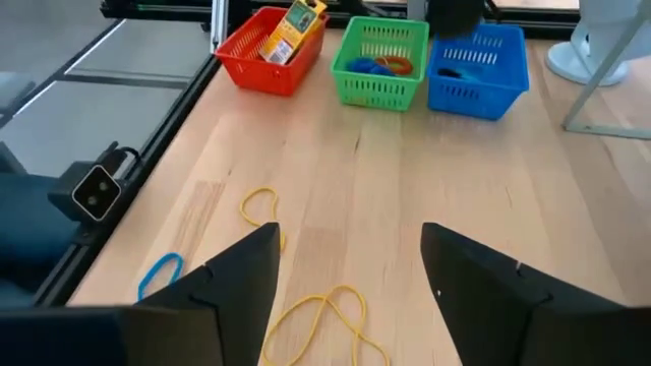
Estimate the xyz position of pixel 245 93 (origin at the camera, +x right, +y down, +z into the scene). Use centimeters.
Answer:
(-11.3, -12.6, 47.3)

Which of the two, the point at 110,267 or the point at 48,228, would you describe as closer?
the point at 110,267

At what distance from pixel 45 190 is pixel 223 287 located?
72.9 cm

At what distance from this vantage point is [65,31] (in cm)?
234.0

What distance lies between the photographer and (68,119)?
1724 millimetres

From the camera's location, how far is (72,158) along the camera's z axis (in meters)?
1.54

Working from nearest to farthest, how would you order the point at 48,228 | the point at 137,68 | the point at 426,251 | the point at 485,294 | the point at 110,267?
the point at 485,294
the point at 426,251
the point at 110,267
the point at 48,228
the point at 137,68

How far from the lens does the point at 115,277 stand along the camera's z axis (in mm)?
300

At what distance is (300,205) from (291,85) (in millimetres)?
190

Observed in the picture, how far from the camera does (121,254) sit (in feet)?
1.03

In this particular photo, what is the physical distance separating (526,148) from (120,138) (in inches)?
69.31

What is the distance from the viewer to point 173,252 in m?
0.31

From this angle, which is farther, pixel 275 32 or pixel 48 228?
pixel 48 228

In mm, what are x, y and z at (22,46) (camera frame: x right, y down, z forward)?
(-2036, -909, 2218)

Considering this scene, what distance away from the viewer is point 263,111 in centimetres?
44.6

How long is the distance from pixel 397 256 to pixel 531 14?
0.53m

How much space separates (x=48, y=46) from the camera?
2.21 meters
